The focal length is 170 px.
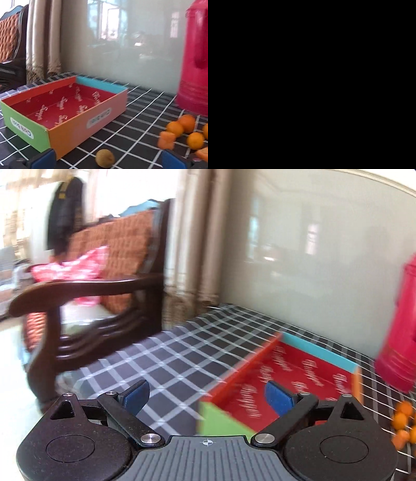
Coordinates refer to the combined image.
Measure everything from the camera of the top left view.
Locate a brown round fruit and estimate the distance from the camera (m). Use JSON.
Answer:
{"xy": [105, 158], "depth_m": 0.207}

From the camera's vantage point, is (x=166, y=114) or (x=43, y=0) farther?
(x=43, y=0)

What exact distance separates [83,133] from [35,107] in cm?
16.0

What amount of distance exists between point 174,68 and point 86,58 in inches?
15.17

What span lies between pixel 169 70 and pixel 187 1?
0.256 meters

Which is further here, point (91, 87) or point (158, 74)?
point (158, 74)

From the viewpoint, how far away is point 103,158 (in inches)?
8.15

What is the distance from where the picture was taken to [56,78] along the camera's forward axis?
0.661 meters

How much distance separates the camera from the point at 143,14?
574 mm

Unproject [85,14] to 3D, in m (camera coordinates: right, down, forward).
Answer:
(-0.083, -0.323, 0.718)

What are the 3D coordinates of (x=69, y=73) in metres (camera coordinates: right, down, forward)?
(-0.155, -0.052, 0.749)

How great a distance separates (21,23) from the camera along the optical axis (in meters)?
0.793

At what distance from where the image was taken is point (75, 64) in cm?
80.0

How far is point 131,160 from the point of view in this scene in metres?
0.230

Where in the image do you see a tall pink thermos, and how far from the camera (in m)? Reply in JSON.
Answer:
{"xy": [205, 54], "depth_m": 0.348}

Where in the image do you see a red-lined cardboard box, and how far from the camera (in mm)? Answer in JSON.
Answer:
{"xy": [66, 113], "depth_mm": 369}

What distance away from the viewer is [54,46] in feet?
2.447

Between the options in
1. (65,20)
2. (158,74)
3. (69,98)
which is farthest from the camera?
(65,20)

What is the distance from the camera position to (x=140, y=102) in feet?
1.494

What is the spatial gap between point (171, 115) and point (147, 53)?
0.282 meters
